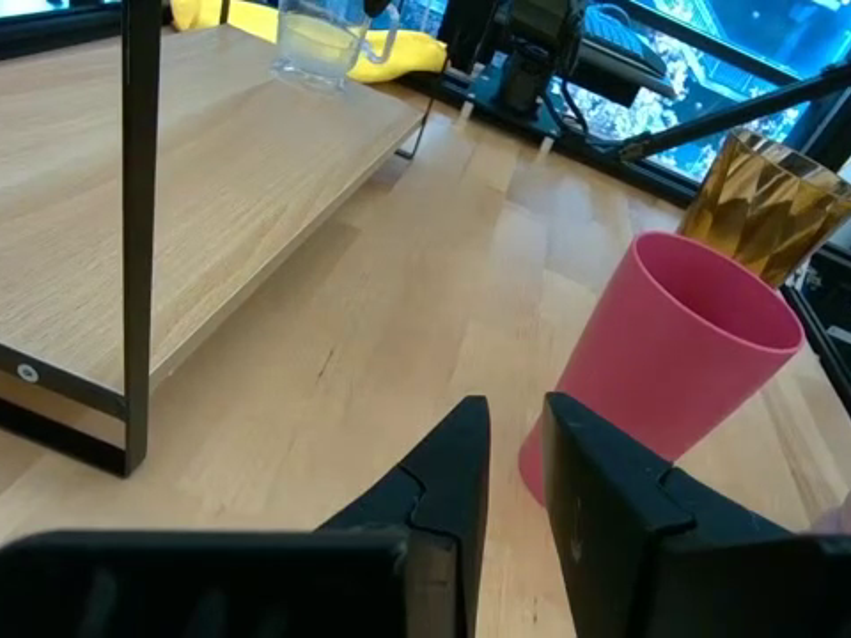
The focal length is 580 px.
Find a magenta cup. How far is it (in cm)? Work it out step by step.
Pixel: (690, 371)
Edge pixels: (603, 296), (751, 394)
Span in the image = √((751 - 603)² + (394 - 296)²) = 178 px
Real span ≈ 6.7 cm
Depth = focal length × real span / span in the image = 580 × 6.7 / 178 = 21.8 cm
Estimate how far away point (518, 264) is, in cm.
47.3
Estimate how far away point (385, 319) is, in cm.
35.8
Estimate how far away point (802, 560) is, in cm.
3.6
